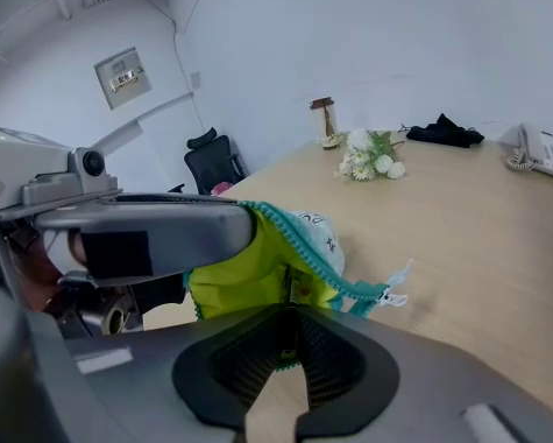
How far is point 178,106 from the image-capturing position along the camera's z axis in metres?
1.765

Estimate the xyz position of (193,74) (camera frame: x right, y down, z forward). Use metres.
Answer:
(-0.988, -1.681, 1.602)

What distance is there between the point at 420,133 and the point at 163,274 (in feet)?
2.477

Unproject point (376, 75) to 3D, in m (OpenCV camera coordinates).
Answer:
(0.390, -0.598, 0.522)

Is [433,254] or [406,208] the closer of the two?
[433,254]

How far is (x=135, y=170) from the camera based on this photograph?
5.700 feet

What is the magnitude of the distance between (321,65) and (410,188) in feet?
2.554

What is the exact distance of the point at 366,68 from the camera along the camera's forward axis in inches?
20.98

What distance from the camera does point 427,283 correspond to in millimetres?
160

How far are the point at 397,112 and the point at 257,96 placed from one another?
985 millimetres

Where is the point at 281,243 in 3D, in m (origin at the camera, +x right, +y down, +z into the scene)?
(0.002, 0.012, 0.096)

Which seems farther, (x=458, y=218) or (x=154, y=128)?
(x=154, y=128)

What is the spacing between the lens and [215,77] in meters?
1.379

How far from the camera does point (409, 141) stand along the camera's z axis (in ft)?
1.584

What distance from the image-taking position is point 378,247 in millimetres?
231

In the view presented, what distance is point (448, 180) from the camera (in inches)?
10.79

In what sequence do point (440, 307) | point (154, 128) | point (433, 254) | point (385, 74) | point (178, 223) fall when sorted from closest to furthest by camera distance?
1. point (178, 223)
2. point (440, 307)
3. point (433, 254)
4. point (385, 74)
5. point (154, 128)

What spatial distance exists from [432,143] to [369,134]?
314 millimetres

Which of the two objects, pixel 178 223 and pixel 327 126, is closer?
pixel 178 223

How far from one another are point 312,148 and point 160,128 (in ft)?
6.490

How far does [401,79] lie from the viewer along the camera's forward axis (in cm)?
46.3

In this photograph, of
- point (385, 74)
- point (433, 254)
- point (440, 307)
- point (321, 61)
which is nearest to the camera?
point (440, 307)

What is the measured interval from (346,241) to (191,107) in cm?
242.5
